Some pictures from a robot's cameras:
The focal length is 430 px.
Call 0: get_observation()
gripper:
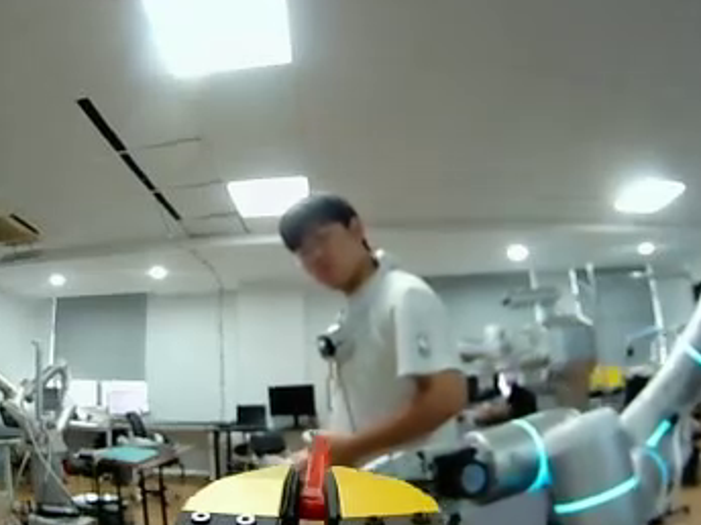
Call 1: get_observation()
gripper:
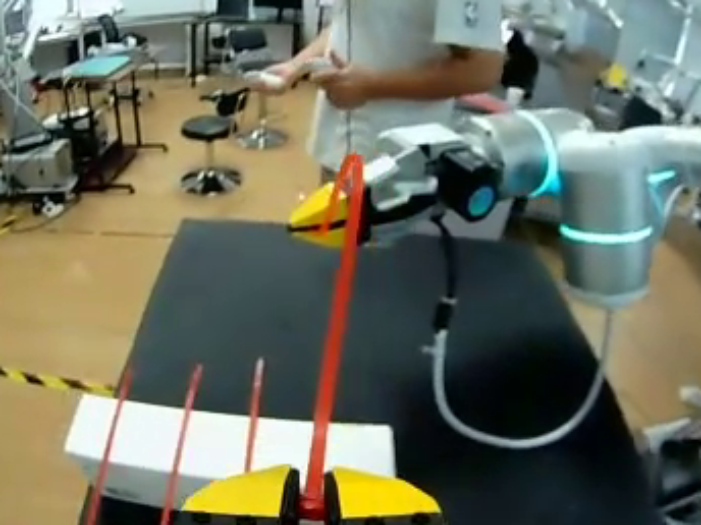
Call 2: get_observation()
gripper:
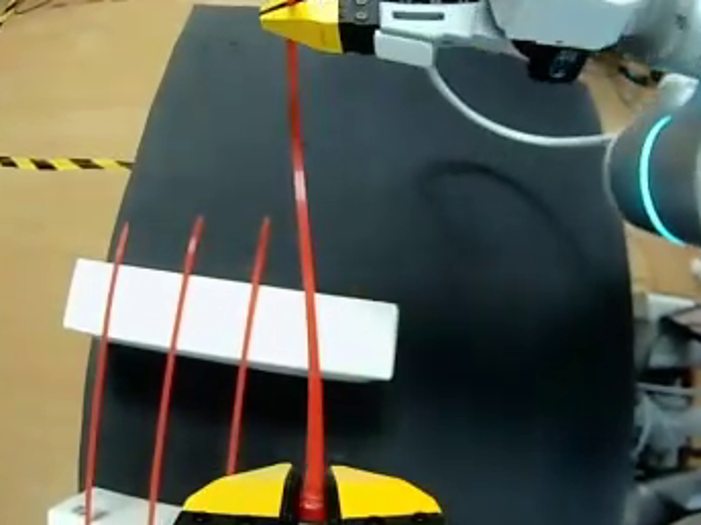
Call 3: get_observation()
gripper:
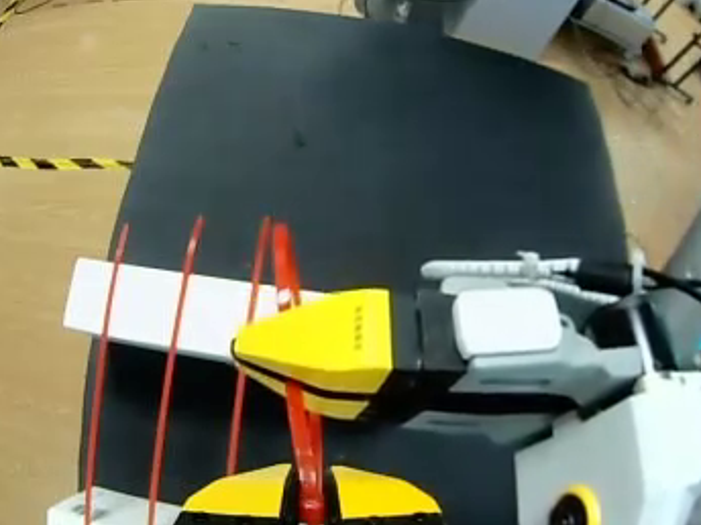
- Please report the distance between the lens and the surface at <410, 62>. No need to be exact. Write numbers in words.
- two feet
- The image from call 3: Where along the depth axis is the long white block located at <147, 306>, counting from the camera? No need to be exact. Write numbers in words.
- one foot
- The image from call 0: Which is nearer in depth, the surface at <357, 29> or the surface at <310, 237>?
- the surface at <310, 237>
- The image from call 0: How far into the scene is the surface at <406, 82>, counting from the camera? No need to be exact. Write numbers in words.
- seven feet
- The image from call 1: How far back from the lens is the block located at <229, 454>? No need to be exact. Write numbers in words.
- one foot
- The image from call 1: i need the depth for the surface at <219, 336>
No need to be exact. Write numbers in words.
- two feet
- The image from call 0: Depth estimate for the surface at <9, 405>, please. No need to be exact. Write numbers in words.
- six feet
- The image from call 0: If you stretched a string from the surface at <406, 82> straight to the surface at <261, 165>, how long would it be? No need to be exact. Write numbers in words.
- four feet
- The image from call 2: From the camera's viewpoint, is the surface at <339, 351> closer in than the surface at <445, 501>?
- yes
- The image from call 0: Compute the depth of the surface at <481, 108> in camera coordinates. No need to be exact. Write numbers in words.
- eight feet
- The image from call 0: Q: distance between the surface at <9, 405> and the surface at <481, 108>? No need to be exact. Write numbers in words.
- eleven feet
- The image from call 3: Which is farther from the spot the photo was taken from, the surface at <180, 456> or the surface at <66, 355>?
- the surface at <66, 355>
